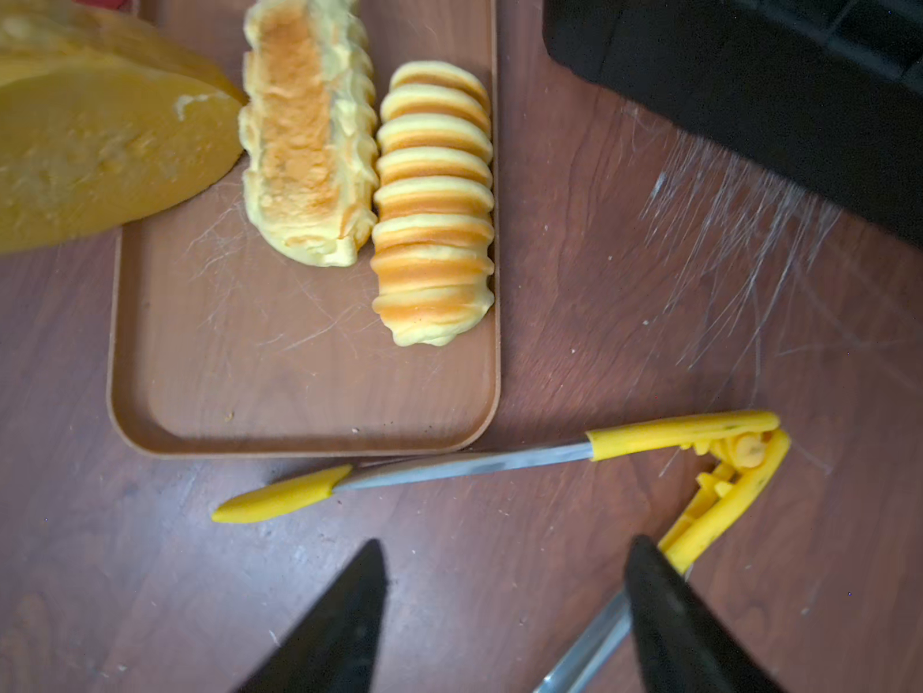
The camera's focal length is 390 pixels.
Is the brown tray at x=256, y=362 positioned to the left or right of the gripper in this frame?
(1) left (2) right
(1)

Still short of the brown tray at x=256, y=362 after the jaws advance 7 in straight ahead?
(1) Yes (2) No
(2)

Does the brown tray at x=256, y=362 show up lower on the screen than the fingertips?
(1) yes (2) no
(2)

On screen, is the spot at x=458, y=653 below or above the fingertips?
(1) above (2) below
(2)

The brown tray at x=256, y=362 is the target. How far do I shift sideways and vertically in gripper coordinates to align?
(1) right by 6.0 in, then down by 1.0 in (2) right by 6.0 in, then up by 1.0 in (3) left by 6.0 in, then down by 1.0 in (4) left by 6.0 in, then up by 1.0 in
(3)

